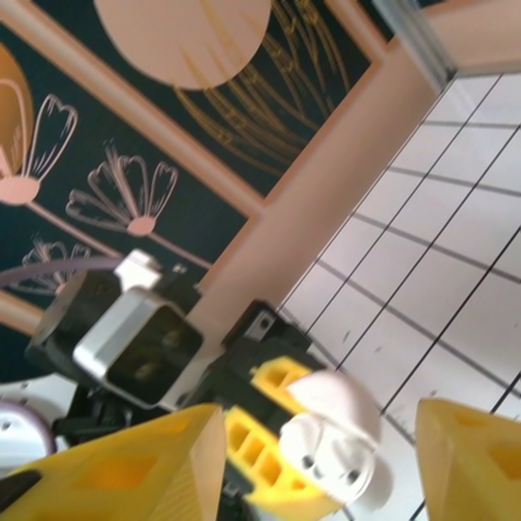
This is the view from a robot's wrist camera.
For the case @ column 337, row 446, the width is 0.039m.
